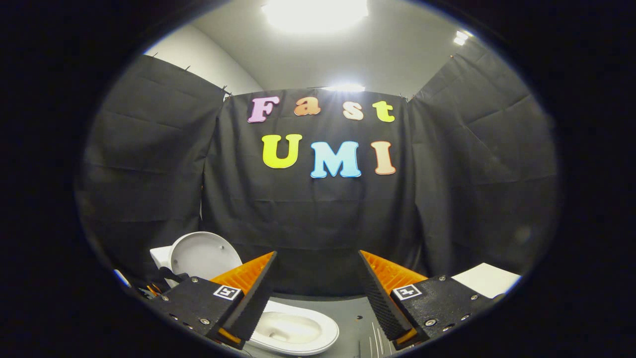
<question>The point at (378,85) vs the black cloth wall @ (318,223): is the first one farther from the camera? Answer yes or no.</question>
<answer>yes</answer>
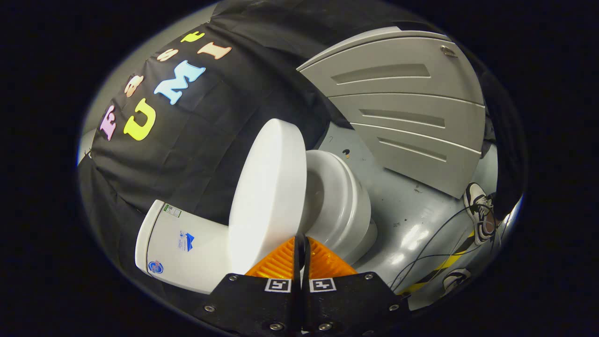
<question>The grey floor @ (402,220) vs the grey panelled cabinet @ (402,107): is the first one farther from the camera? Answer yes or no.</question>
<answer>yes</answer>
